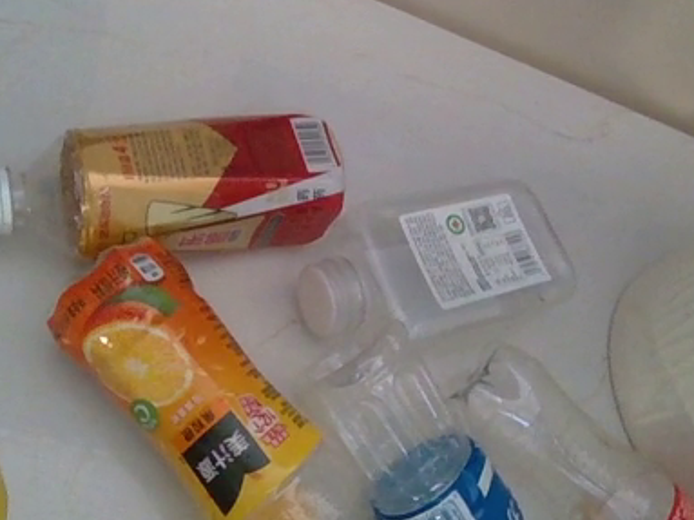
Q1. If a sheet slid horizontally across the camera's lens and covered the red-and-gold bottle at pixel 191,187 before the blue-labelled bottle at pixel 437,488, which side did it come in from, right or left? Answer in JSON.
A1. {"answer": "left"}

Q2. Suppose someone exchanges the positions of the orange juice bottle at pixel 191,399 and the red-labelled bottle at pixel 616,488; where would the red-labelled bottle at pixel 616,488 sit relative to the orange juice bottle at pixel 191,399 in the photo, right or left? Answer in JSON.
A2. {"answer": "left"}

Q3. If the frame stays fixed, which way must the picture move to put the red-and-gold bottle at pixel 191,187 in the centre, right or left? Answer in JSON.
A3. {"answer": "right"}

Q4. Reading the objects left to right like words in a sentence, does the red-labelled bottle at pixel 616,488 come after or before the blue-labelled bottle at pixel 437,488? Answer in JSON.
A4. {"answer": "after"}

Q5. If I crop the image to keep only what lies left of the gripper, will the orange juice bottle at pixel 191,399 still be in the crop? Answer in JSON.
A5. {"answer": "yes"}

